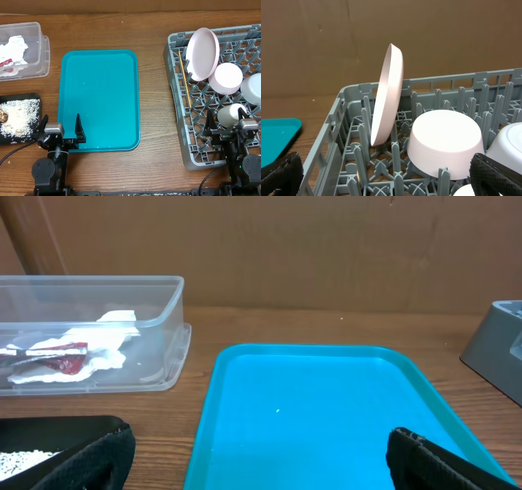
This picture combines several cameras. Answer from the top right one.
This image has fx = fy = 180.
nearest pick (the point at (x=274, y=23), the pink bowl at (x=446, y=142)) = the pink bowl at (x=446, y=142)
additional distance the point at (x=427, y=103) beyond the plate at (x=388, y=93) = 209mm
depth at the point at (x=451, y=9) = 517mm
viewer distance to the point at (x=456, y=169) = 232mm
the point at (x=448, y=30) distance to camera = 543mm
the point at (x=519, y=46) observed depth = 559mm
